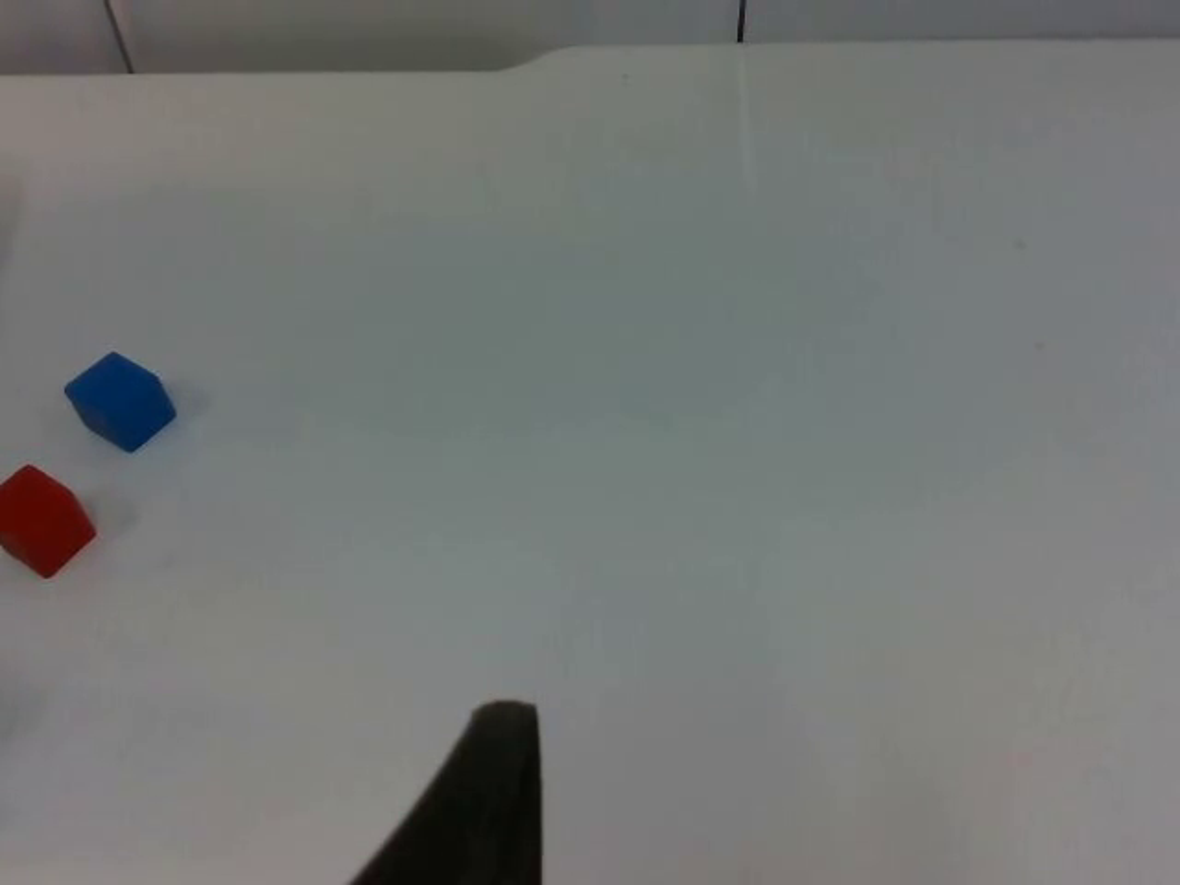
What does the small blue block at (120, 401) measure across?
=> 38 mm.
